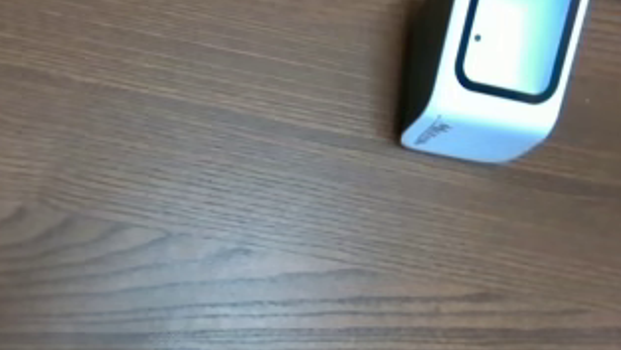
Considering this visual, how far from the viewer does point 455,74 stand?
0.425m

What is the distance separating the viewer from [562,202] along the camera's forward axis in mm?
512

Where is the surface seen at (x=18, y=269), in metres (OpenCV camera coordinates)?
(-0.179, 0.058, 0.371)

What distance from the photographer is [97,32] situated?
0.425 m

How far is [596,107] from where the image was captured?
0.543m

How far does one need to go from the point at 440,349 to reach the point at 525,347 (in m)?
0.067

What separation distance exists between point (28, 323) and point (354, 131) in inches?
10.07

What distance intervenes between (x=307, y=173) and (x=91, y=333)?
0.180 m

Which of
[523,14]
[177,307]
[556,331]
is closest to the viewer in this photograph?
[177,307]

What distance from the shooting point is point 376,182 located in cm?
46.5

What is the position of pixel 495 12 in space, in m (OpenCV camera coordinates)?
(0.111, -0.098, 0.428)

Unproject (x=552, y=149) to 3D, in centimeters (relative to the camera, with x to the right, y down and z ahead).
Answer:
(18.0, -1.8, 52.1)

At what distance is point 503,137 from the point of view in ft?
1.470

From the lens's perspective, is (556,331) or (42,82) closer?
(42,82)

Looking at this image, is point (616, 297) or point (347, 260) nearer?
point (347, 260)

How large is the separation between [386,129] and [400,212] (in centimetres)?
6.1

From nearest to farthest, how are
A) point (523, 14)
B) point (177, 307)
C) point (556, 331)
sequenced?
point (177, 307), point (523, 14), point (556, 331)

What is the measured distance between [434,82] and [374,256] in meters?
0.121

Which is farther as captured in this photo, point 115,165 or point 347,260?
point 347,260

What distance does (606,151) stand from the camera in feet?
1.760

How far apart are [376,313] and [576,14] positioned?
228mm

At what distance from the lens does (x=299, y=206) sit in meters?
0.442

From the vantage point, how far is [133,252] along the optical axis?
39.7 centimetres
